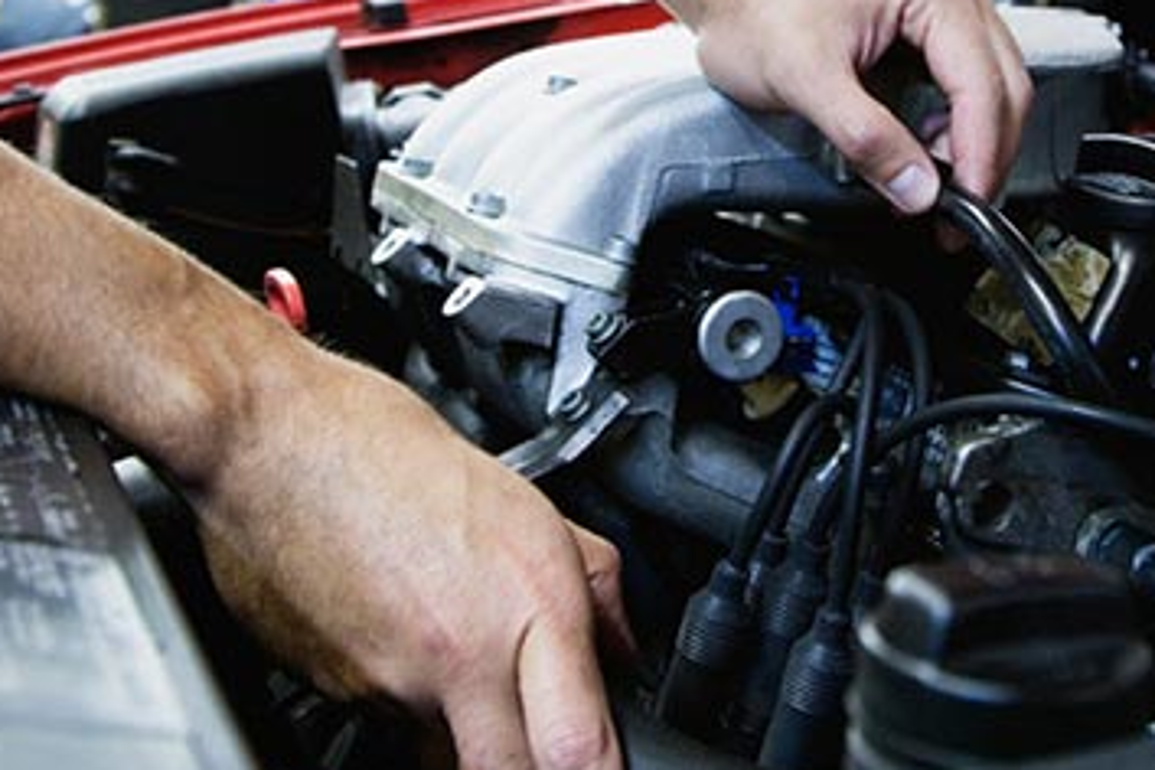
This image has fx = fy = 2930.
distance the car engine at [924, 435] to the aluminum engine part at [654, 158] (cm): 19.4
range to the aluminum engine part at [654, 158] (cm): 145.4
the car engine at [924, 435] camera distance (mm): 1400
